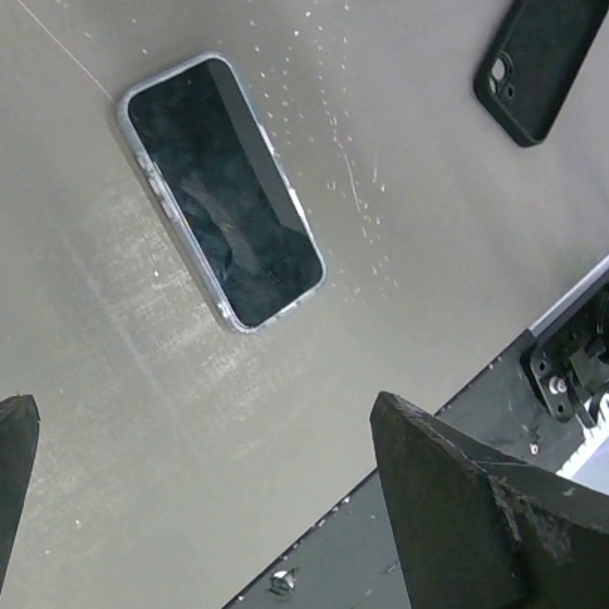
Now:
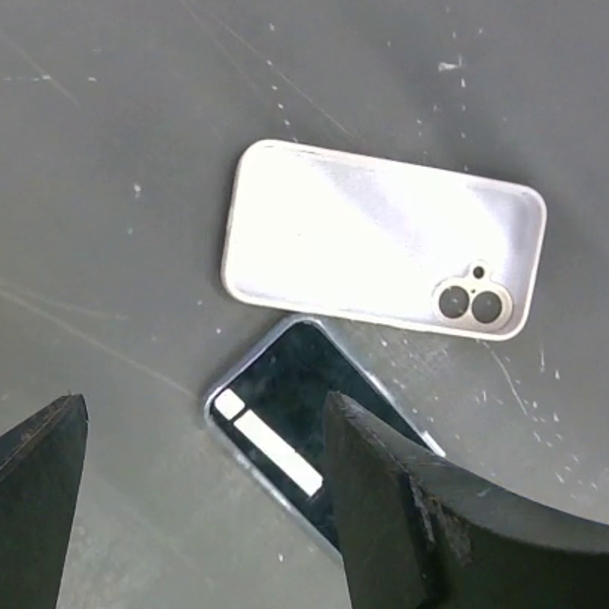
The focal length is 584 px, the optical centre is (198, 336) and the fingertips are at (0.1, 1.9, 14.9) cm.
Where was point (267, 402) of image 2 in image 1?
[176, 116]
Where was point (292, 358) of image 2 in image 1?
[204, 85]
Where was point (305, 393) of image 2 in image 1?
[211, 121]
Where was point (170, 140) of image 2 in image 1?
out of view
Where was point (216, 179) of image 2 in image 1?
out of view
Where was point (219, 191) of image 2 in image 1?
out of view
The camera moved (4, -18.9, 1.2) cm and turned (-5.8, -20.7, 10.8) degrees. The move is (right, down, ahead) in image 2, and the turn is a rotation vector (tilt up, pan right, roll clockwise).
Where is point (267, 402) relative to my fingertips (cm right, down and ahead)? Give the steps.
Same point in image 1: (176, 116)
Lens distortion: small
With the camera's turn undone = (176, 116) rotated by (5.8, 20.7, -10.8) degrees = (345, 22)
Disparity in y = 22 − 402 = -380 px
Pixels from centre = 22 − 336 = -314 px
Depth = (focal length × move down − pixels from centre × move ahead) / disparity = (584 × (-18.9) − (-314) × 1.2) / (-380) = (-11037.6 − (-376.8)) / (-380) = -10660.8 / (-380) = 28.1 cm
Right of the camera = (x − centre x) × depth / focal length = (267 − 198) × 28.1 / 584 = 3.3 cm
Down from the camera = (y − centre y) × depth / focal length = (402 − 336) × 28.1 / 584 = 3.2 cm
Offset = (right, down, depth) − fingertips = (3.3, 3.2, 28.1) − (0.1, 1.9, 14.9) = (3.2, 1.3, 13.2) cm
If I closed now, would that point be between the fingertips? no
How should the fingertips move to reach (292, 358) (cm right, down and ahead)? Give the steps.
Same point in image 1: (204, 85)
Lens distortion: small
With the camera's turn undone = (204, 85) rotated by (5.8, 20.7, -10.8) degrees = (370, -24)
Disparity in y = -24 − 358 = -382 px
Pixels from centre = -24 − 336 = -360 px
Depth = (focal length × move down − pixels from centre × move ahead) / disparity = (584 × (-18.9) − (-360) × 1.2) / (-382) = (-11037.6 − (-432)) / (-382) = -10605.6 / (-382) = 27.8 cm
Right of the camera = (x − centre x) × depth / focal length = (292 − 198) × 27.8 / 584 = 4.5 cm
Down from the camera = (y − centre y) × depth / focal length = (358 − 336) × 27.8 / 584 = 1.0 cm
Offset = (right, down, depth) − fingertips = (4.5, 1.0, 27.8) − (0.1, 1.9, 14.9) = (4.4, -0.9, 12.9) cm
If I closed now, would that point be between the fingertips? no
